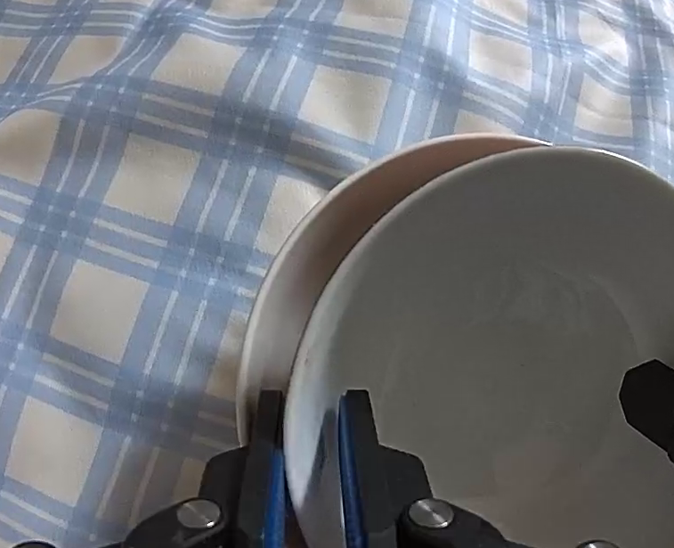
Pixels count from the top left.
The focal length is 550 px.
Which one is farther, camera-wise: pixel (115, 316) or pixel (449, 347)?
[A] pixel (449, 347)
[B] pixel (115, 316)
Answer: [B] pixel (115, 316)
Is pixel (496, 3) or is pixel (621, 347) the farther one from the camera?
[A] pixel (621, 347)
[B] pixel (496, 3)
Answer: [B] pixel (496, 3)
How far does pixel (102, 460) sit from pixel (115, 316)?
[A] 0.093 m
[B] 0.047 m
Answer: [B] 0.047 m
